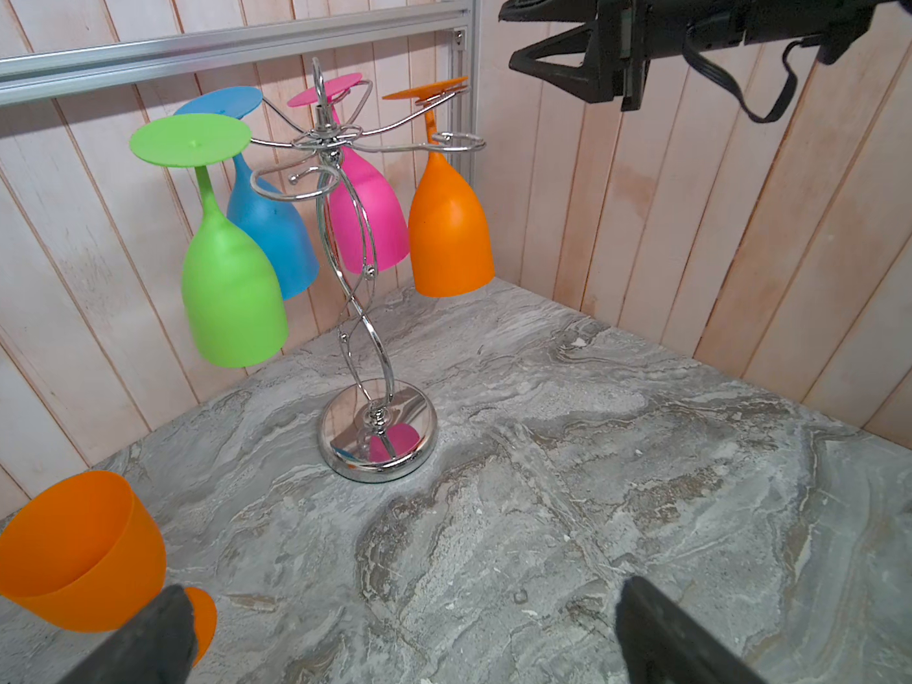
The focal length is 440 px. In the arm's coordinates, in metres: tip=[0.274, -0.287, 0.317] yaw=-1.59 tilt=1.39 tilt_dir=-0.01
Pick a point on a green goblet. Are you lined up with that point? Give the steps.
Green goblet: pixel (232, 293)
Where the gripper would land if lowered vertically: below the picture
Gap right in the picture: about -0.133 m
Gap up in the picture: about 0.255 m
Picture right, in the arm's axes = (cos(yaw), sin(yaw)) = (cos(-1.59), sin(-1.59)) = (-0.019, -1.000)
Picture up, in the arm's axes = (-sin(yaw), cos(yaw)) = (1.000, -0.019)
Move = gap right * picture right + gap up * picture up = -0.133 * (-0.019, -1.000) + 0.255 * (1.000, -0.019) = (0.258, 0.128) m
New position = tip + move = (0.274, -0.287) + (0.258, 0.128) = (0.532, -0.159) m
Length of the move = sqrt(0.258^2 + 0.128^2) = 0.288 m
Lined up (within 0.02 m)? 0.288 >= 0.02, so no
